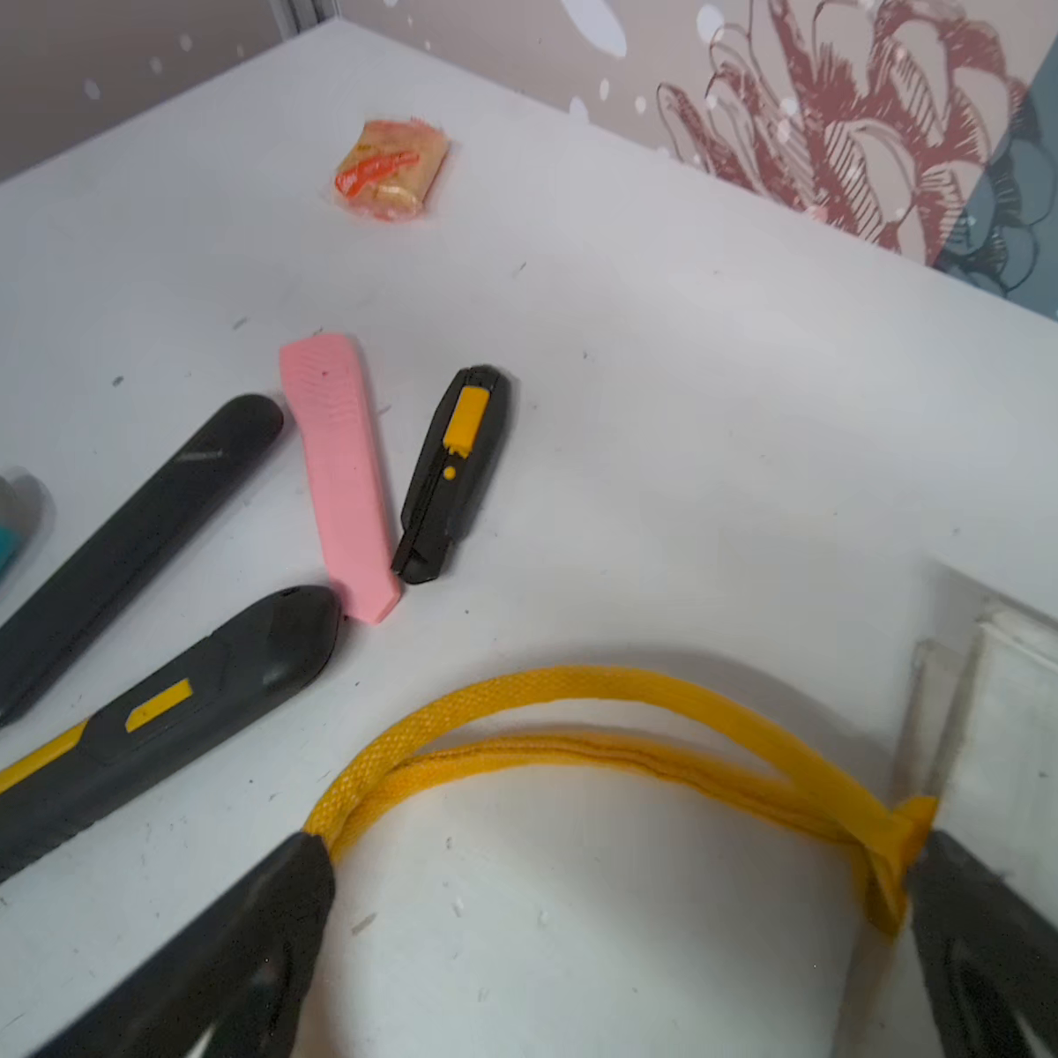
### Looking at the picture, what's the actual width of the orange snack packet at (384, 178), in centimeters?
5.0 cm

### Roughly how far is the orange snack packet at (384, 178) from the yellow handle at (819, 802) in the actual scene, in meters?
0.373 m

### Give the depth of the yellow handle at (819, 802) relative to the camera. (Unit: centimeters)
20.3 cm

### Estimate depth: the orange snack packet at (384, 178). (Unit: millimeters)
347 mm

